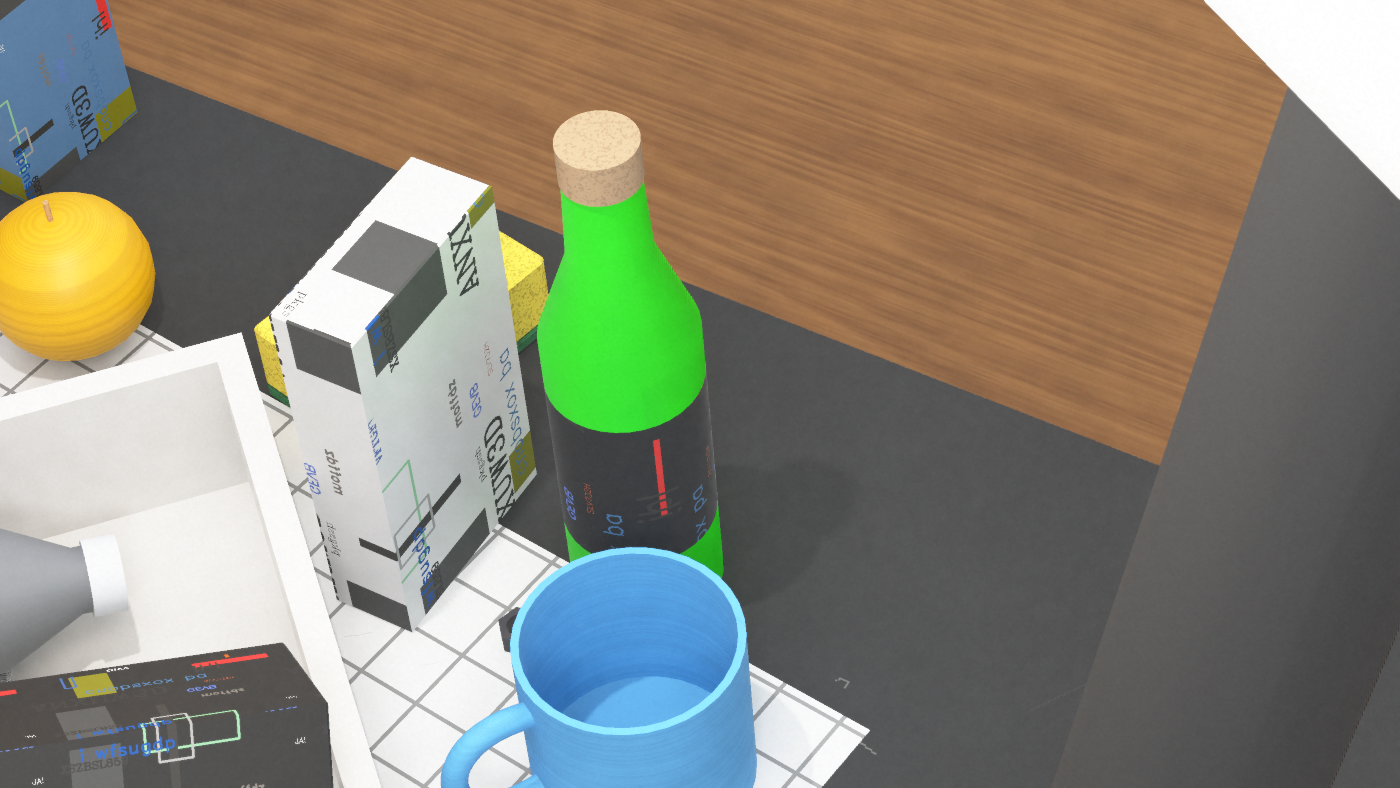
The z-distance from the camera to the bottle seen at x=624, y=362 is 1079 mm.
From where the picture was taken, the box seen at x=407, y=391 is about 1119 mm away.
Going straight from the bottle seen at x=624, y=362 to the box seen at x=407, y=391 covers 91 mm.
Along the camera's viewing axis, the point at x=1177, y=525 is 693 mm out.
